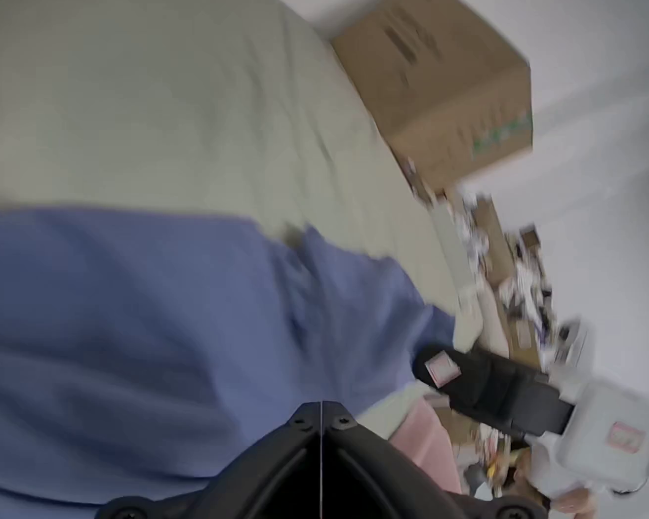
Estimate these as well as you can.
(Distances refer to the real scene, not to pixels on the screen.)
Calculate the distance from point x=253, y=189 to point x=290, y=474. 8.5 inches
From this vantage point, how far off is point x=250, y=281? 7.3 inches
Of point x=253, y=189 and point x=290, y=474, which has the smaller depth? Point x=290, y=474
